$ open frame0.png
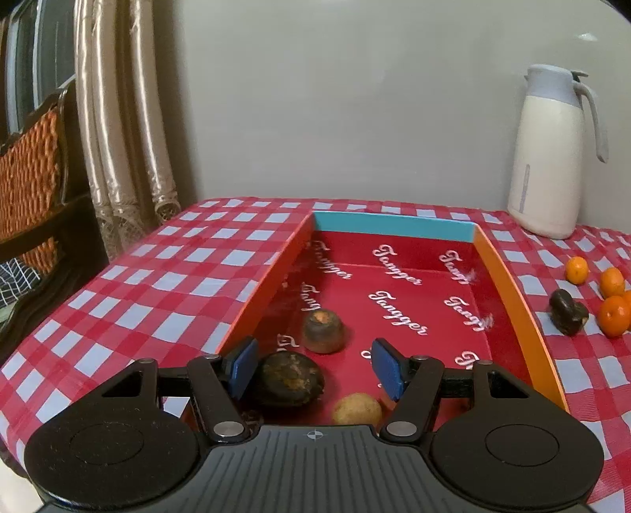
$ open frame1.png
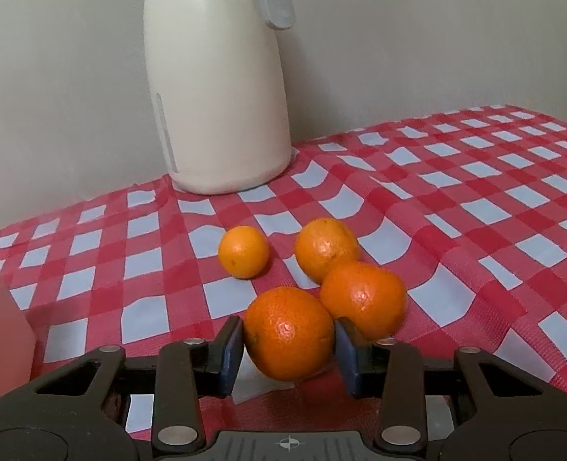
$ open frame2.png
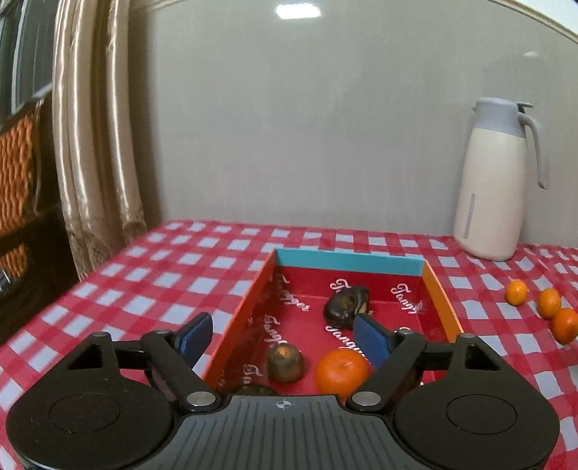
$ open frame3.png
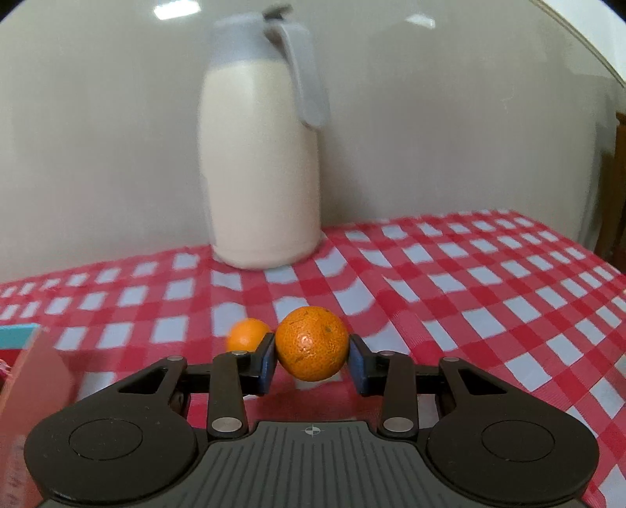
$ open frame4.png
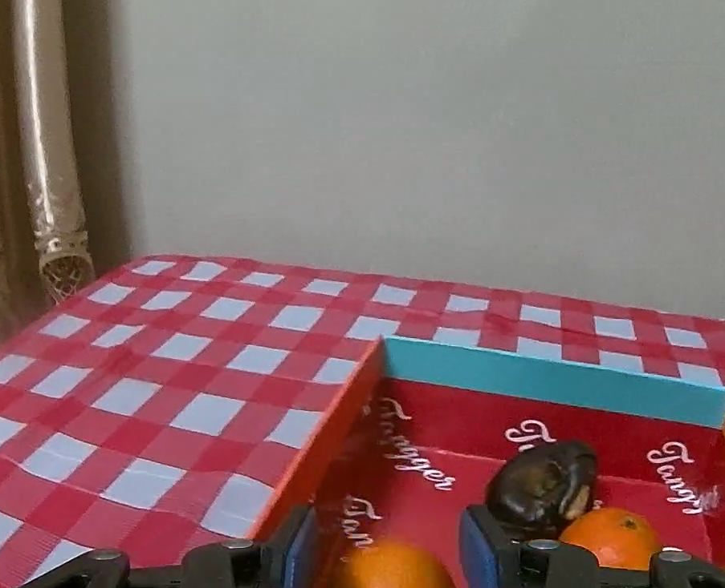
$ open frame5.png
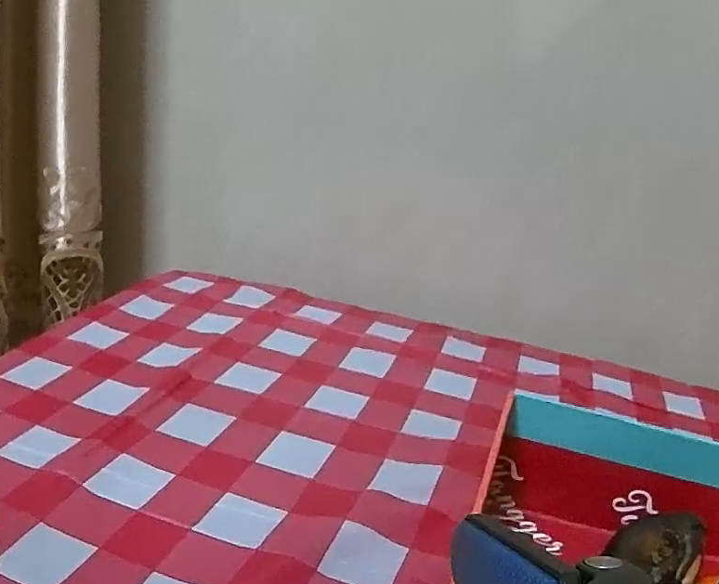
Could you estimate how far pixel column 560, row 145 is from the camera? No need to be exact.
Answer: 524mm.
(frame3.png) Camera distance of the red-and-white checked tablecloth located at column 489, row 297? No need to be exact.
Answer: 246mm.
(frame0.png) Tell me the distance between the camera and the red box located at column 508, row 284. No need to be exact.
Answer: 174mm.
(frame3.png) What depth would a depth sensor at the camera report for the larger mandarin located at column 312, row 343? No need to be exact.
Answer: 123mm.
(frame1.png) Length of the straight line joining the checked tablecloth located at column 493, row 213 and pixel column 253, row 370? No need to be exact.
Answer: 218mm.
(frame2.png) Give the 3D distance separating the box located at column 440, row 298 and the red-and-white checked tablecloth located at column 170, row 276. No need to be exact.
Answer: 326mm.
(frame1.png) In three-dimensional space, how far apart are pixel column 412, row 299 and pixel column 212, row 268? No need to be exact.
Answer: 132mm.
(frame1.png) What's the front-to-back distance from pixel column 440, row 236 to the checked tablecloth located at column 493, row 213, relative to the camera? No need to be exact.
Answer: 43mm.
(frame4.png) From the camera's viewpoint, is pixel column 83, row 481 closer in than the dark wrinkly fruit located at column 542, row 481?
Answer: No.
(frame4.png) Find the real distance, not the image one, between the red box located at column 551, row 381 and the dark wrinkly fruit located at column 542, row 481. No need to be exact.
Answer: 49mm.
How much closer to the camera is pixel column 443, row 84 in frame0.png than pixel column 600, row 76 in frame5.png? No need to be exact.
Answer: 109mm.
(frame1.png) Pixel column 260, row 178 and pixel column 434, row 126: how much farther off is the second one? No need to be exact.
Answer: 106mm.
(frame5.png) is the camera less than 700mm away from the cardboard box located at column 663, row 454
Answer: Yes.
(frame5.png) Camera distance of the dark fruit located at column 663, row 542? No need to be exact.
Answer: 256mm.
